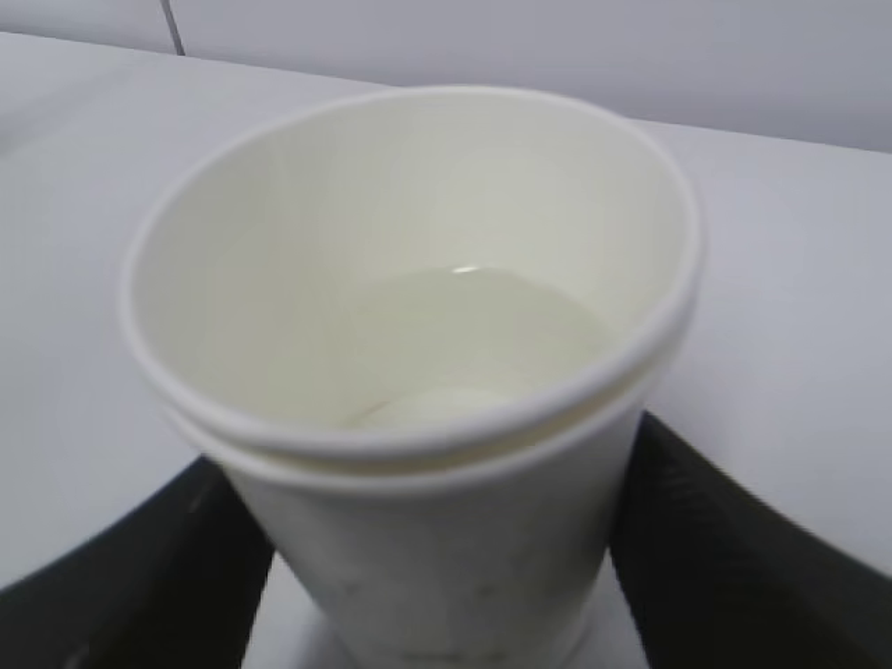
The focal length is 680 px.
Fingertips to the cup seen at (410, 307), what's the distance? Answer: 27 mm
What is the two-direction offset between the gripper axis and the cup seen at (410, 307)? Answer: left by 6 mm; up by 21 mm
